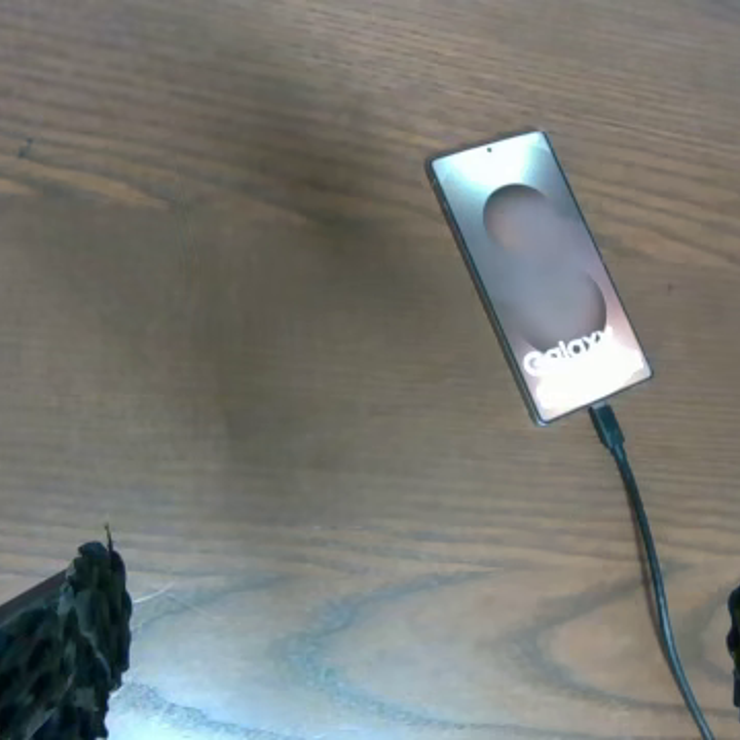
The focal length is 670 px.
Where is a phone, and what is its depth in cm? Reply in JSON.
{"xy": [572, 350], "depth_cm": 37.3}
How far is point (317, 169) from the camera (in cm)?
36.2
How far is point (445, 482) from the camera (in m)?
0.344
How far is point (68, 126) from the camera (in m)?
0.332
